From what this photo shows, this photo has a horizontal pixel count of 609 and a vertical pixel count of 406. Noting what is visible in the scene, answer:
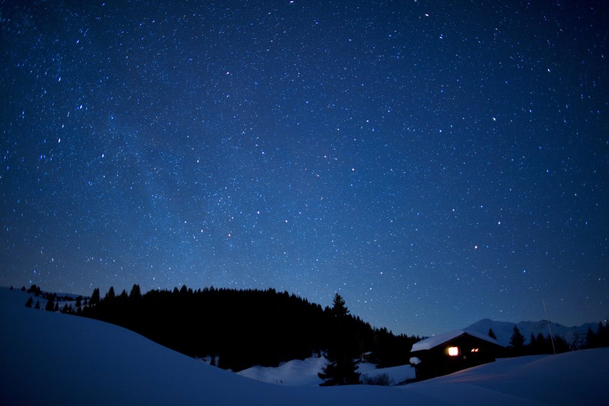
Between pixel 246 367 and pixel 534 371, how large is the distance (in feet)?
217

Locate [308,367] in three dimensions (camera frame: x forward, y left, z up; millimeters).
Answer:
(67188, -904, -38393)

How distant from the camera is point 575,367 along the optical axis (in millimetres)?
12242

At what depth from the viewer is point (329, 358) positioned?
109ft

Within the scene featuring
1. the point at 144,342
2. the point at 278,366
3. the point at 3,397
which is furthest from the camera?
the point at 278,366

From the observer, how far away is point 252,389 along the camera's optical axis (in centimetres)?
532

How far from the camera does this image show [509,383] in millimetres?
10562

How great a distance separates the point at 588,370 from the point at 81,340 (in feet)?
56.0

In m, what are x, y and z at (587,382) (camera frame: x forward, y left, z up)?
(10.04, -9.88, -6.28)

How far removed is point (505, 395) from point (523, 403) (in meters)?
0.73

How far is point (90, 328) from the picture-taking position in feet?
18.9

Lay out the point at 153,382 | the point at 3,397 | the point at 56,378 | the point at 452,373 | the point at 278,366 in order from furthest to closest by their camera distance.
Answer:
the point at 278,366, the point at 452,373, the point at 153,382, the point at 56,378, the point at 3,397

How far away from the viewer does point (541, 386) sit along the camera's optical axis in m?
9.81

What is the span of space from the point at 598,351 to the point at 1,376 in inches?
824

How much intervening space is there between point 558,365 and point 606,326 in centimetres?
4835

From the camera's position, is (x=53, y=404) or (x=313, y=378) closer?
(x=53, y=404)

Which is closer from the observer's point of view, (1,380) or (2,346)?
(1,380)

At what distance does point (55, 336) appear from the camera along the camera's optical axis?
16.0ft

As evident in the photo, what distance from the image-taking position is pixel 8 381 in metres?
3.49

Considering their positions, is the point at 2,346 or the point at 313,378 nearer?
the point at 2,346

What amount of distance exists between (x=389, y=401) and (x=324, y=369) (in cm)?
3079

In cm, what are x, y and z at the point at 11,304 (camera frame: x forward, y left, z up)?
(595, 608, -209)

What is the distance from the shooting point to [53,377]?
12.6 ft
